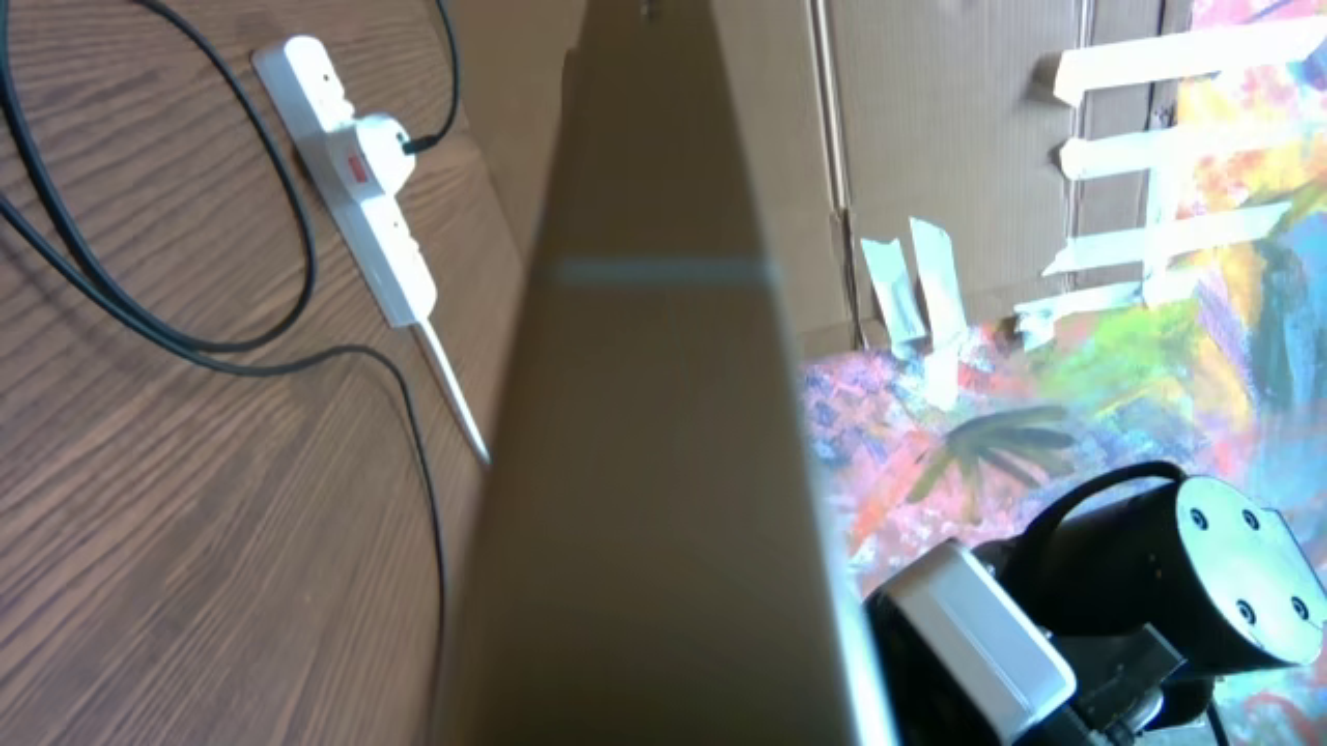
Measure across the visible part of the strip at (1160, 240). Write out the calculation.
Physical size ≈ 32.0 cm
Endpoints: (1053, 259), (1278, 220)
Size in the image = √((1278 − 1053)² + (259 − 220)²) = 228 px
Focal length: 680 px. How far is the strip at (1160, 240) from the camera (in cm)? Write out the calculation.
Distance from the camera = focal length × physical size ÷ size in the image = 680 × 32.0 ÷ 228 = 95.4 cm
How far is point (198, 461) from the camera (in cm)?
31.2
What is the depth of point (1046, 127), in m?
0.87
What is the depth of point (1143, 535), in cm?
20.0
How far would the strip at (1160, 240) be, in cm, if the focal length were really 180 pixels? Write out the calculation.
Distance from the camera = focal length × physical size ÷ size in the image = 180 × 32.0 ÷ 228 = 25.3 cm
